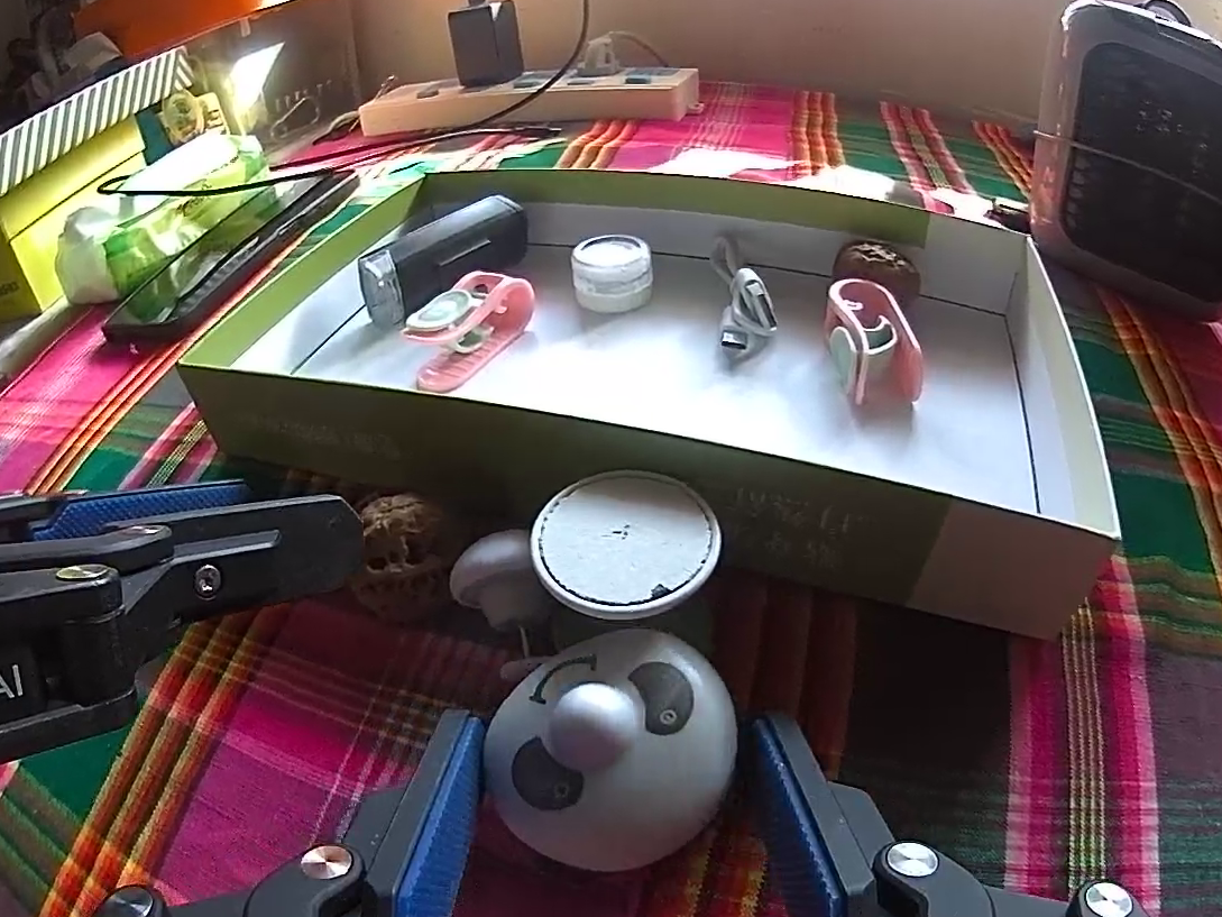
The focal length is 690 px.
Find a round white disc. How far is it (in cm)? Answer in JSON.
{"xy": [626, 543], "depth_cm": 12.2}
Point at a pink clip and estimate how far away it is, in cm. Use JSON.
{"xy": [470, 323], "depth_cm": 19.7}
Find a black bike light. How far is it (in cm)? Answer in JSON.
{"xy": [448, 255], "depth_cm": 22.2}
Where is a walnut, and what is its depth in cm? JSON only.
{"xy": [402, 548], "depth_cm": 13.6}
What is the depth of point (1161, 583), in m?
0.140
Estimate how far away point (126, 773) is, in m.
0.130
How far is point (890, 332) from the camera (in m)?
0.187
